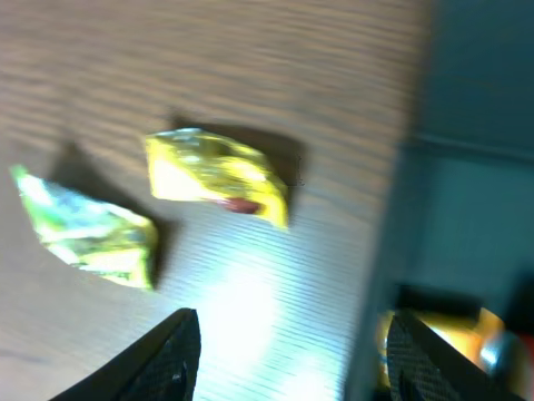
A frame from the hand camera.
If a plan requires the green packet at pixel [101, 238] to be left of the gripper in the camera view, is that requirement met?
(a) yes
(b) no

(a) yes

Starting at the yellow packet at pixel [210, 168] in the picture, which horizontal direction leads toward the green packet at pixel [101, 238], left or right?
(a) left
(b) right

(a) left

